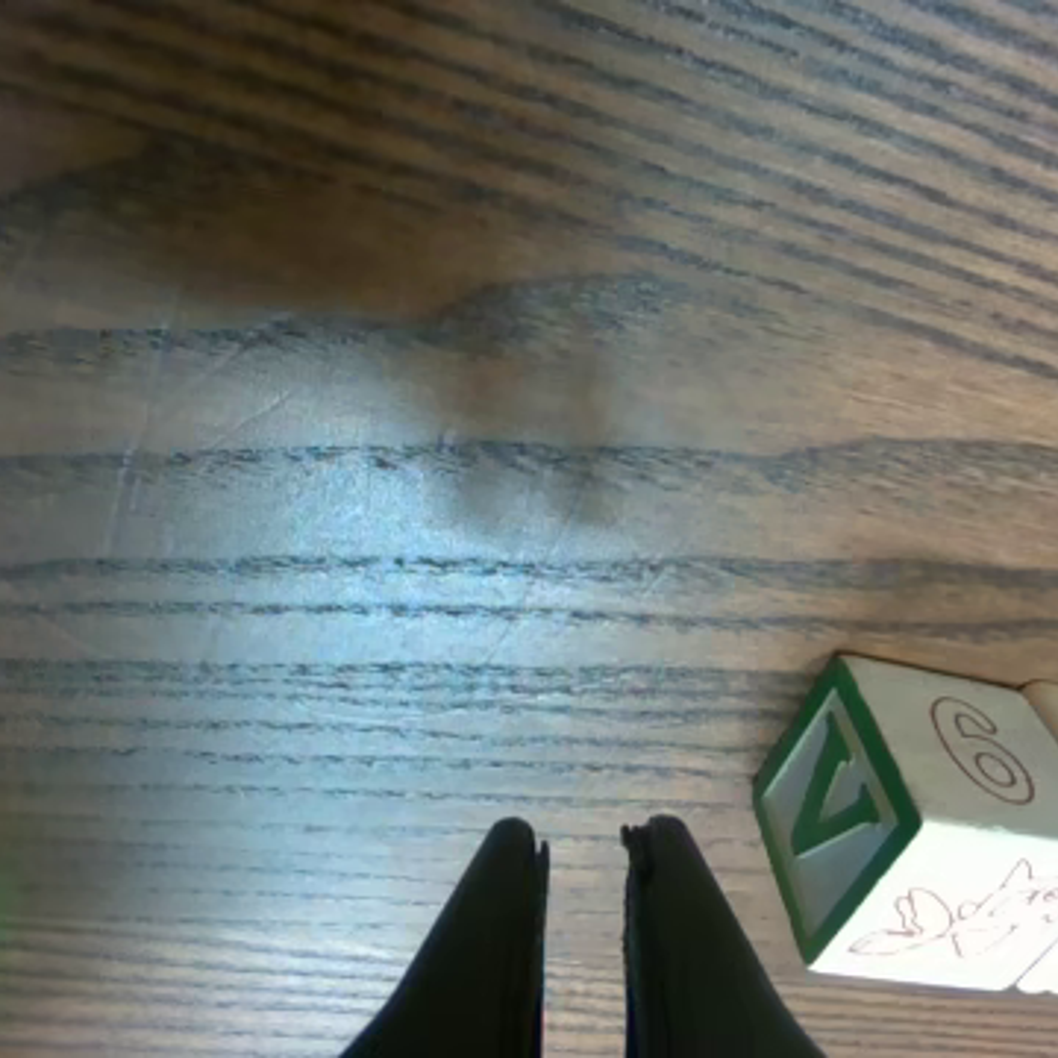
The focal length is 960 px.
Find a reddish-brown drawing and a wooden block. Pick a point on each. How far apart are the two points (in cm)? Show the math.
Reddish-brown drawing: pixel (965, 730), depth ≈ 12.2 cm
Wooden block: pixel (944, 850), depth ≈ 10.6 cm
Difference in the image plane ≈ 1.3 cm
Depth difference = 12.2 - 10.6 = 1.6 cm
Distance = √(difference in the image plane² + depth difference²) = √(1.3² + 1.6²) = 2.1 cm
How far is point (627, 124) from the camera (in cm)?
8.9
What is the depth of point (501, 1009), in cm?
6.1
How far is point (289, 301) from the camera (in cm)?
9.5
